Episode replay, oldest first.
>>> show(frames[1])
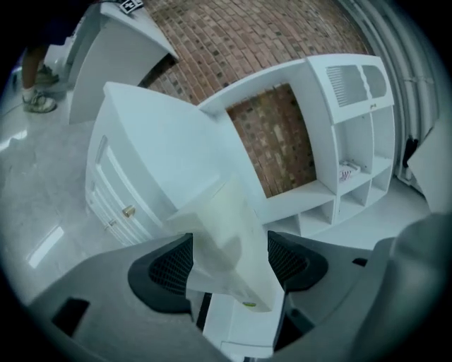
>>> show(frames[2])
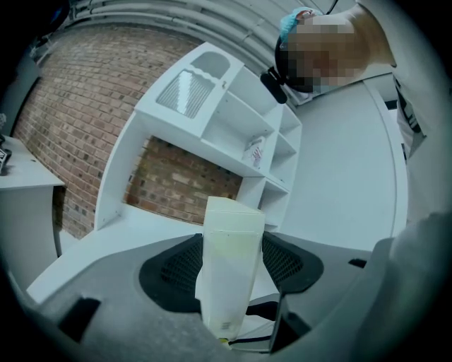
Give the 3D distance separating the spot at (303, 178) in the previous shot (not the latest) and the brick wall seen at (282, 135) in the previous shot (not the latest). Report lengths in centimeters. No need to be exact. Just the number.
38

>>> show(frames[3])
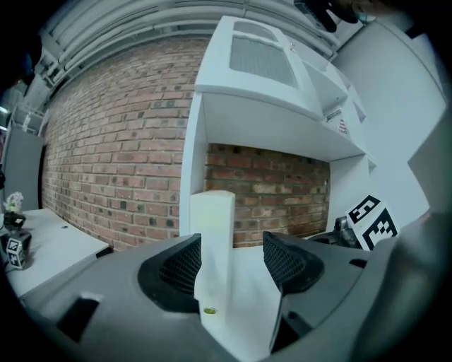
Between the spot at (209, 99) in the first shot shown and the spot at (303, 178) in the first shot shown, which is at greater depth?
spot at (303, 178) in the first shot shown

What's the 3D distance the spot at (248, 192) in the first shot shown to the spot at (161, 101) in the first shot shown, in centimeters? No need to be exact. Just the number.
69

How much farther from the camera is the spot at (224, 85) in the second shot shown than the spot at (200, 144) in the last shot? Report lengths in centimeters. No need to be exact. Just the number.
21

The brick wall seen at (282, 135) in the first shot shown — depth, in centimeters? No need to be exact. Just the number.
64

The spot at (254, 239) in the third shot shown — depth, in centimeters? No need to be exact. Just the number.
47

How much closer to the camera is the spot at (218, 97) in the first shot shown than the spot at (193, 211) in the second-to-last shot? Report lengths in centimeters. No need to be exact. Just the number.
33

